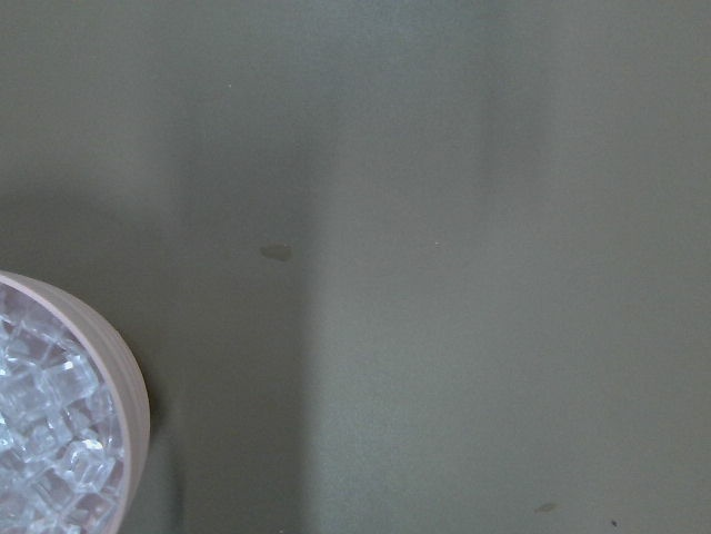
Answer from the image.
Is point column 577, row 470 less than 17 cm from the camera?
No.
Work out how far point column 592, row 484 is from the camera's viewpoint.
Roughly 35.2 cm.
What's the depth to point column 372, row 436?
Roughly 35.7 cm.
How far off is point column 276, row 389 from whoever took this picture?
Roughly 35.8 cm.
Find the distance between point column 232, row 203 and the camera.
Roughly 35.2 cm.
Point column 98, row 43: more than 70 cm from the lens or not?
No.
